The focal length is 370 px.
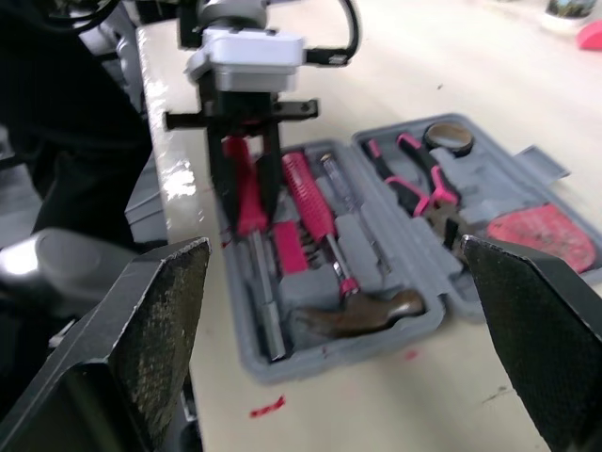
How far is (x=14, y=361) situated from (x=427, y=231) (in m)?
0.334

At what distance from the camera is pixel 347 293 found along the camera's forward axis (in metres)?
0.227

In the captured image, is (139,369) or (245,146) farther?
(245,146)

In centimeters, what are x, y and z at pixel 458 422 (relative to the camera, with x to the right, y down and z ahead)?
(8.2, 10.4, 19.1)

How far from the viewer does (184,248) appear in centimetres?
8.5

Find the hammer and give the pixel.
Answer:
(310, 212)

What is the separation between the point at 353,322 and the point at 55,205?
847 millimetres

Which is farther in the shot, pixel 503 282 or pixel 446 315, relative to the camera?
pixel 446 315

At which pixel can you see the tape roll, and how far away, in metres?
[447, 139], 0.329 metres

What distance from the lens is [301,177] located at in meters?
0.301

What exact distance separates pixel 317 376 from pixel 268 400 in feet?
0.100

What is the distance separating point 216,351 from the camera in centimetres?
22.5

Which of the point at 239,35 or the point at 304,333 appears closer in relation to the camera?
the point at 239,35

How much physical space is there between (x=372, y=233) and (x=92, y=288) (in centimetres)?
26.8

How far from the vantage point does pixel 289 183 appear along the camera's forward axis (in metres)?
0.300

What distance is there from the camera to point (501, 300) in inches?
3.32

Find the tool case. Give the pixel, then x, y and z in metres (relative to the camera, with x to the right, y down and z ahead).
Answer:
[372,350], at (0.038, 0.069, 0.200)

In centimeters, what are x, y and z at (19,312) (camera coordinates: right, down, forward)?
(-25.0, 7.7, 31.9)

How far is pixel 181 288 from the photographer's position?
0.080 meters

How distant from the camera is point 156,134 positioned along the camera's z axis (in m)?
0.408
